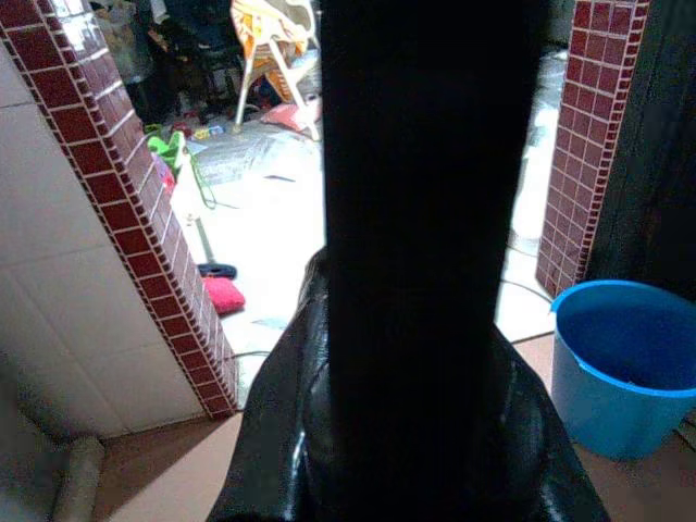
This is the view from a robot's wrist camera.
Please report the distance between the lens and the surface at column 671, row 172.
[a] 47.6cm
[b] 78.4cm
b
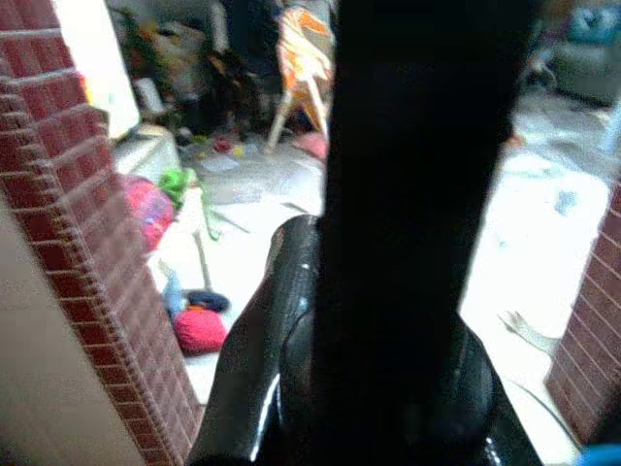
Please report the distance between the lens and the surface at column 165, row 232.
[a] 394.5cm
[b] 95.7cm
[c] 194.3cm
b
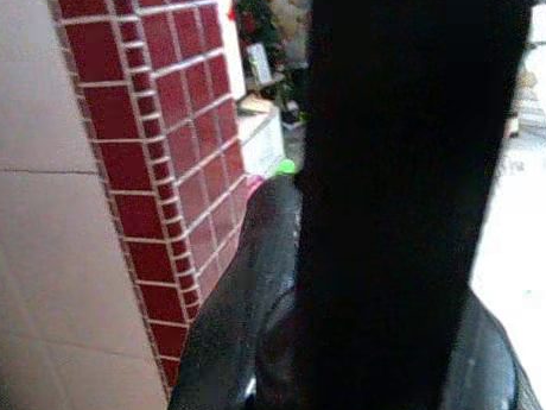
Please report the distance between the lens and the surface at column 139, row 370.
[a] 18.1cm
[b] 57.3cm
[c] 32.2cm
b
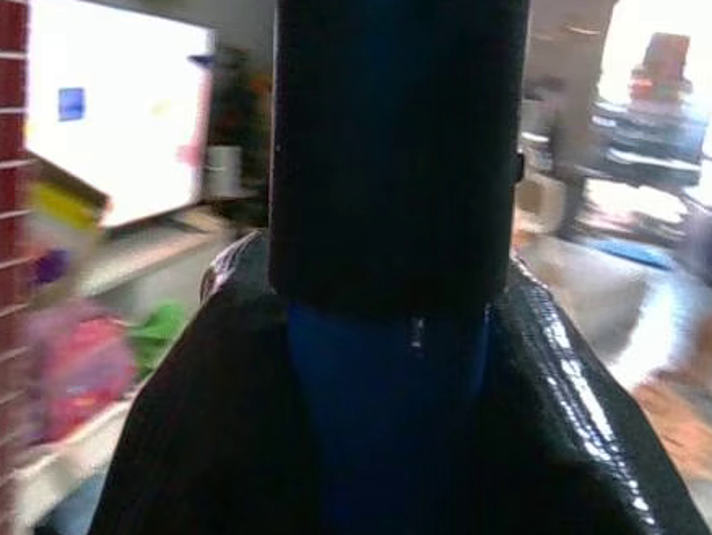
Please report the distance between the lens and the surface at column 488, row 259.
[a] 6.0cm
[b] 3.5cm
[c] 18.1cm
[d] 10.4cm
a
